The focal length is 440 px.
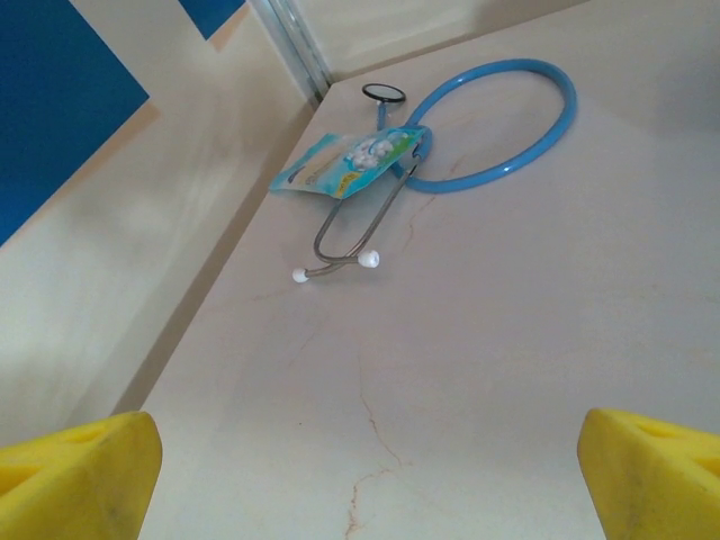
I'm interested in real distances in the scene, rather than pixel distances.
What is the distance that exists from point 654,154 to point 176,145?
39.3 cm

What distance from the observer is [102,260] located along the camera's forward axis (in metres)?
0.36

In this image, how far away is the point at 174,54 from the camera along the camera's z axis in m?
0.43

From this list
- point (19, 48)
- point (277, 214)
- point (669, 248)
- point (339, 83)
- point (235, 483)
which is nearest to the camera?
point (669, 248)

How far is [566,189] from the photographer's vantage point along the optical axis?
0.921 feet

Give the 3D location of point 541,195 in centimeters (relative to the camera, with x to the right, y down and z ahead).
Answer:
(11.8, -4.8, 28.8)

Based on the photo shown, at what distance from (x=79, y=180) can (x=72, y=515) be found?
0.34m

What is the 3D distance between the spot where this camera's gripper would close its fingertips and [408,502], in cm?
12.9

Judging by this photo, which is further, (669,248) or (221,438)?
(221,438)

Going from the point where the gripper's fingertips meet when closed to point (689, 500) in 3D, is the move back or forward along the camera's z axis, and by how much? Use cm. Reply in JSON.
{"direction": "back", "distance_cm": 3.0}

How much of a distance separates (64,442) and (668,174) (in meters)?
0.30

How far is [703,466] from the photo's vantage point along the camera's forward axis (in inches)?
2.68

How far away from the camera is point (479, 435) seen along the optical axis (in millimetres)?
205

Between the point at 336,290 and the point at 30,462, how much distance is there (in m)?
0.25

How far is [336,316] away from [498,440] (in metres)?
0.13

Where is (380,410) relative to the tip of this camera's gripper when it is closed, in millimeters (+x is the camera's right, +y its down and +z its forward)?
(9, 41, 143)

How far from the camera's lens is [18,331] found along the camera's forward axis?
0.30 meters

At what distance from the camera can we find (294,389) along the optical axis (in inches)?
10.75

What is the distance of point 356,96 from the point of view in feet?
1.71

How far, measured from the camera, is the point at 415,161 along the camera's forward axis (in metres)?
0.36

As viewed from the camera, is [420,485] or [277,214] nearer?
[420,485]

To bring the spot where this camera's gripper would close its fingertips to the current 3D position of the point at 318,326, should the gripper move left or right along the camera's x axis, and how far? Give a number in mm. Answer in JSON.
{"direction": "left", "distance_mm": 30}

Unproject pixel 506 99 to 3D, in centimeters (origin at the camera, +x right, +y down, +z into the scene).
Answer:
(12.5, -14.6, 37.8)

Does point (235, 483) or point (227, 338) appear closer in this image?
point (235, 483)

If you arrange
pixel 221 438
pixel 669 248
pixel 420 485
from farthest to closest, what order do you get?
1. pixel 221 438
2. pixel 669 248
3. pixel 420 485

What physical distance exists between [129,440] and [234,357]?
9.42 inches

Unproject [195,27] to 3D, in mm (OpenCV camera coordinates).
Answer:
(-170, -248, 450)
